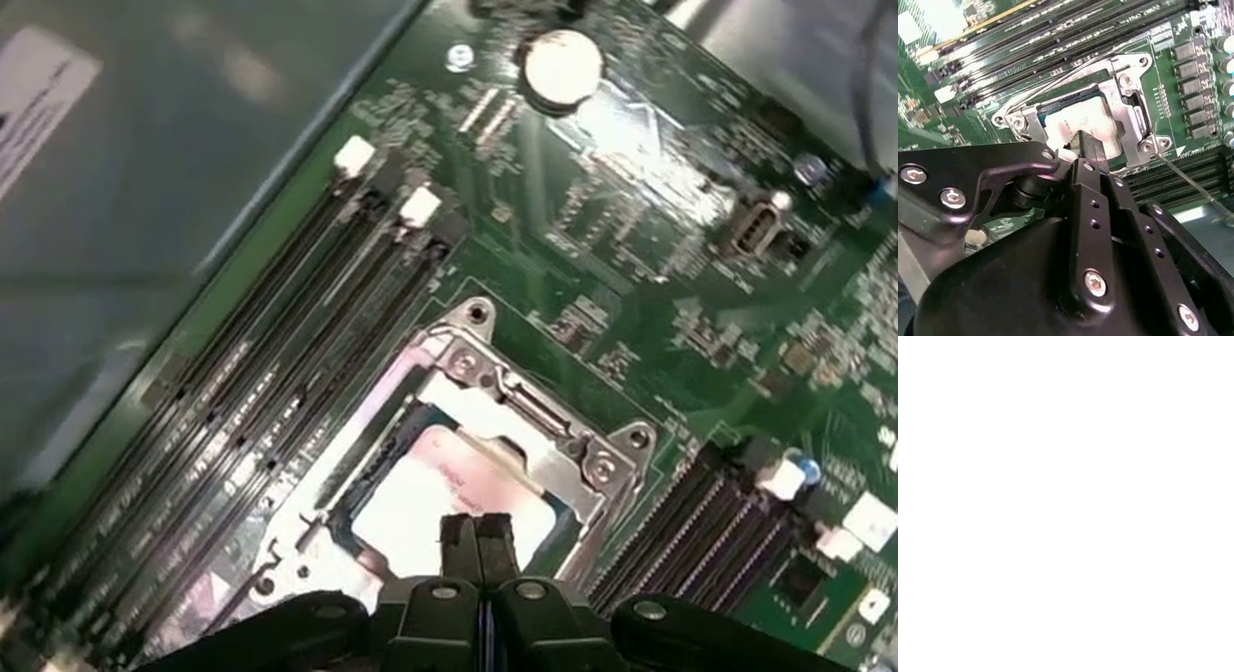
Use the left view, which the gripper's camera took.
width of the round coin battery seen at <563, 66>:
2 cm
